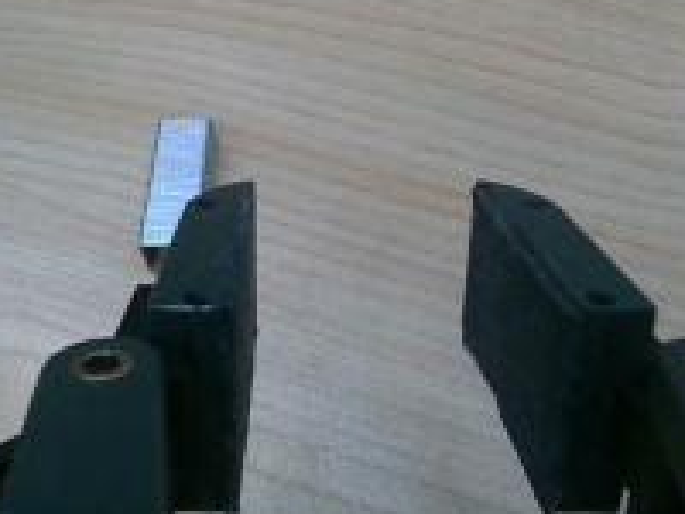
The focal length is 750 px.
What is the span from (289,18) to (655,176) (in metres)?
0.101

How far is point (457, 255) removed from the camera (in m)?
0.162

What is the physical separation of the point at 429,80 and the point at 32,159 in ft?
0.331

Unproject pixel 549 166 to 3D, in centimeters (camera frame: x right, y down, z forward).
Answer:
(4.7, -2.1, 17.3)

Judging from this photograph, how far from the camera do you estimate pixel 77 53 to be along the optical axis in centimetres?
19.5

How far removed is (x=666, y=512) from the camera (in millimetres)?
71

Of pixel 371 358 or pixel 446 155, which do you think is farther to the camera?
pixel 446 155

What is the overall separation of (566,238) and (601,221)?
3.37 inches

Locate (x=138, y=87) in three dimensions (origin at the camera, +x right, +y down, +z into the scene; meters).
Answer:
(-0.053, -0.044, 0.189)

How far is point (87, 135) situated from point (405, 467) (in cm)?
10.9

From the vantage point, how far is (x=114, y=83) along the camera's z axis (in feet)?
0.622

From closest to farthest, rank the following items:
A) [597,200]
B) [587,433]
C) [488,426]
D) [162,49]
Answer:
1. [587,433]
2. [488,426]
3. [597,200]
4. [162,49]

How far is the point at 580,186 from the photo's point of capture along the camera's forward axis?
0.559ft

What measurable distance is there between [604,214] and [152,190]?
99 millimetres

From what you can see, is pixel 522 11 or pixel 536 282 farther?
pixel 522 11

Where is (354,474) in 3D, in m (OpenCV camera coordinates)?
(0.002, 0.040, 0.141)

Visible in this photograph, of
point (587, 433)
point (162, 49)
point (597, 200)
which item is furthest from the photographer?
point (162, 49)

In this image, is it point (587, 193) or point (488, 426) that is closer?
point (488, 426)

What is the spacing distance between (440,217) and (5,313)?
3.82 inches

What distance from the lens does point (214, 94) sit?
0.187 metres

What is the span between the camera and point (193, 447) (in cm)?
7.7

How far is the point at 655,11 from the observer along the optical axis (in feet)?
0.647

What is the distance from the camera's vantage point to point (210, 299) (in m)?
0.073
